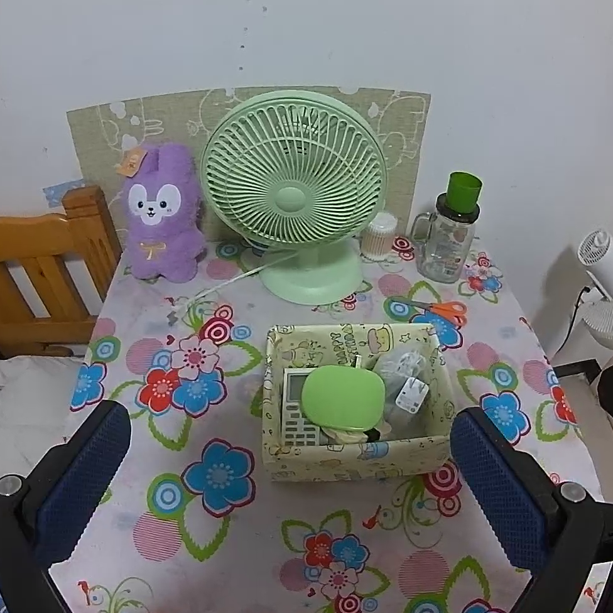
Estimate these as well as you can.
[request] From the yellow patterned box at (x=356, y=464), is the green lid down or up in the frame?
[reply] up
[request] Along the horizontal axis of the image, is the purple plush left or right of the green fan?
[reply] left
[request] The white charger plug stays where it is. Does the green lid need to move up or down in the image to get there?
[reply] down
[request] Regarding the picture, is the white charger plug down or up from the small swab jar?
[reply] down
